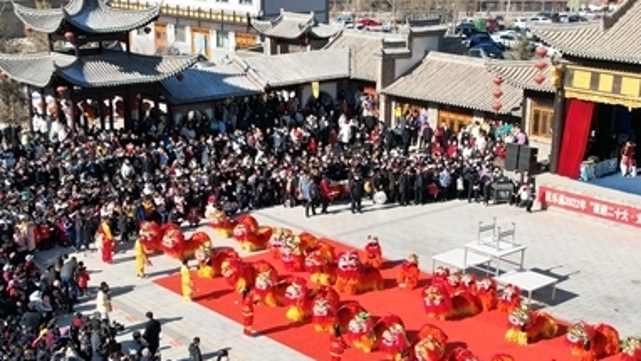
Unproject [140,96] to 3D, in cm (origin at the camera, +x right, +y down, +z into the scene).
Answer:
(-573, -264, 2983)

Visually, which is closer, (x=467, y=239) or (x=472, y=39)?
(x=467, y=239)

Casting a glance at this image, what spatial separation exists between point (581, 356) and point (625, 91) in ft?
36.8

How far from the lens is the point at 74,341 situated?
1506 cm

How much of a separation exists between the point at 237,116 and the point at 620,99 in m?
12.4

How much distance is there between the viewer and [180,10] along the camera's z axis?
5160 centimetres

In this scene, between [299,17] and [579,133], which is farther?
[299,17]

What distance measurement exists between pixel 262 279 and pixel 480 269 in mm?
5087

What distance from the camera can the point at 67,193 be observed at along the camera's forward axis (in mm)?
23243

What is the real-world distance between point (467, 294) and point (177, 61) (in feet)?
48.1

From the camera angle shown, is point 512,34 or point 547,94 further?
point 512,34

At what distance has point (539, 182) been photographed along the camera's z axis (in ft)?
87.4

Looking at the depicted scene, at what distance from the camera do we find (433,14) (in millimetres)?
73112

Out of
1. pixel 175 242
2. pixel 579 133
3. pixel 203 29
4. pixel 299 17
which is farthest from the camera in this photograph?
pixel 203 29

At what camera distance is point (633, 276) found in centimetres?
2142

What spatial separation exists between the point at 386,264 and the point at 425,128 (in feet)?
34.8

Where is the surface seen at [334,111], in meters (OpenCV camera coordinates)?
(0.49, -2.38, 32.80)

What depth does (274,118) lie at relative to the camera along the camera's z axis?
32.2 meters

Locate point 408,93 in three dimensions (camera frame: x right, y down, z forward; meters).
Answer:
(2.98, -2.94, 31.95)

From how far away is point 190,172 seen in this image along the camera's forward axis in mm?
25553

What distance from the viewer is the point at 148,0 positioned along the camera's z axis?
53.6 meters

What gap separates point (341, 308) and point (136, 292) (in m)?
4.89

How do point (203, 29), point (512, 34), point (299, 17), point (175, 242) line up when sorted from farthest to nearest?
1. point (512, 34)
2. point (203, 29)
3. point (299, 17)
4. point (175, 242)
